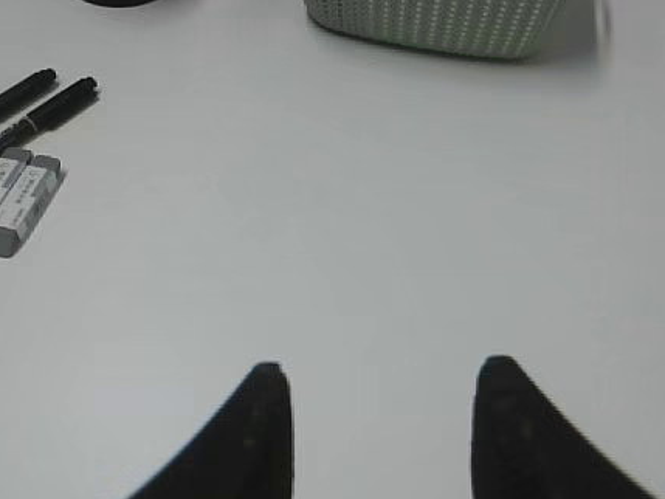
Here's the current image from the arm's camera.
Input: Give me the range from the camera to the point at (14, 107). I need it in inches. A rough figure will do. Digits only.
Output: 18
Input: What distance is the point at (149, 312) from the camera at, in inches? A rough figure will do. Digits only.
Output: 15
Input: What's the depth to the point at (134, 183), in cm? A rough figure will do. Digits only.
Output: 42
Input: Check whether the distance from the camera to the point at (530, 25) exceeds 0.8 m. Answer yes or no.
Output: No
